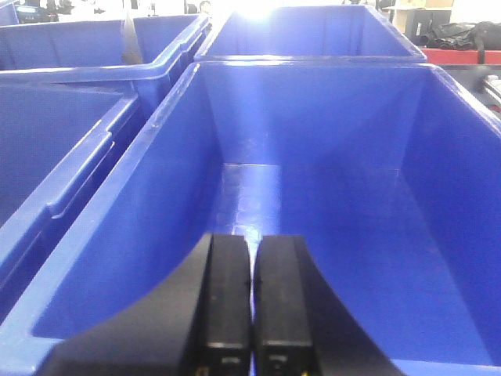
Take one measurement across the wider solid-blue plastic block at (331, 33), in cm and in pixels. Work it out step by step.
Physical span ≈ 32.9 cm
Edge pixels: (211, 32), (401, 34)
Span in pixels = √((401 - 211)² + (34 - 32)²) = 190 px
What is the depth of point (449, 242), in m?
0.436
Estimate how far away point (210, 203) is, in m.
0.547
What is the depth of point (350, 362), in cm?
6.6
